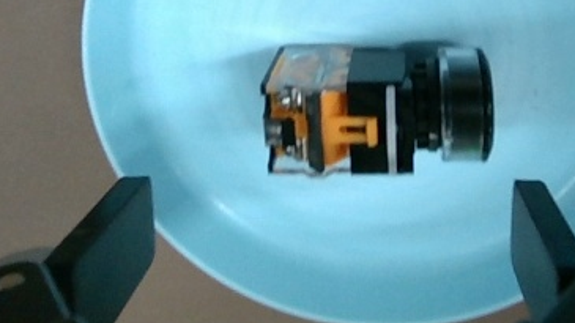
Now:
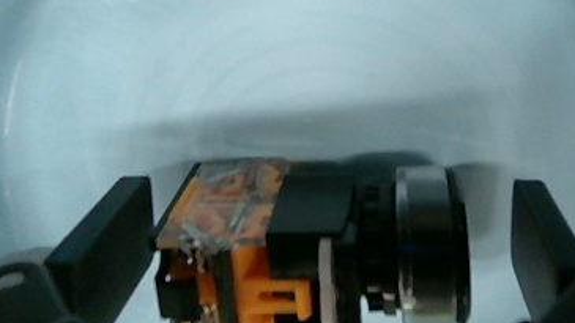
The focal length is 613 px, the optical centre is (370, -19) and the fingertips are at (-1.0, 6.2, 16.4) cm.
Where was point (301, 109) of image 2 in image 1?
[364, 5]
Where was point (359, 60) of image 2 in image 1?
out of view
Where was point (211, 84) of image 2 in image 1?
out of view
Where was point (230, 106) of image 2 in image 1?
[309, 2]
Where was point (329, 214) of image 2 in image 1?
[392, 69]
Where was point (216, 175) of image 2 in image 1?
[298, 54]
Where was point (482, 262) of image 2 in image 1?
[501, 123]
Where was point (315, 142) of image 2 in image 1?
[374, 31]
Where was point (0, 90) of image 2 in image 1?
out of view
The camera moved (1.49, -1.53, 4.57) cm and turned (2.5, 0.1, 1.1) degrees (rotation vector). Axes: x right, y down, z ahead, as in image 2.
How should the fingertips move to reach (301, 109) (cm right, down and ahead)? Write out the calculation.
In image 1: (364, 5)
Lens distortion: small
Corrected for the turn = (364, 5) rotated by (-2.5, -0.1, -1.1) degrees = (364, 32)
Disparity in y = 32 - 109 = -77 px
Pixels from centre = 32 - (-19) = 51 px
Depth = (focal length · move down - pixels from centre · move ahead) / disparity = (613 · (-1.53) - 51 · 4.57) / (-77) = (-937.89 - 233.07) / (-77) = -1170.96 / (-77) = 15.2 cm
Right of the camera = (x - centre x) · depth / focal length = (301 - 370) · 15.2 / 613 = -1.7 cm
Down from the camera = (y - centre y) · depth / focal length = (109 - (-19)) · 15.2 / 613 = 3.2 cm
From the fingertips = (right, down, depth) - fingertips = (-1.7, 3.2, 15.2) - (-1.0, 6.2, 16.4) = (-0.7, -3.0, -1.2) cm
Between the fingers? no
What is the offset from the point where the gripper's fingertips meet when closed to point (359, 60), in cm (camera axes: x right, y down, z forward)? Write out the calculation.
In image 1: out of view, so can't triangulate
Estimated depth ≈ 14.7 cm
Right of the camera = (x - centre x) · depth / focal length = (359 - 370) · 14.7 / 613 = -0.3 cm
Down from the camera = (y - centre y) · depth / focal length = (60 - (-19)) · 14.7 / 613 = 1.9 cm
From the fingertips = (right, down, depth) - fingertips = (-0.3, 1.9, 14.7) - (-1.0, 6.2, 16.4) = (0.7, -4.3, -1.7) cm
Between the fingers? no
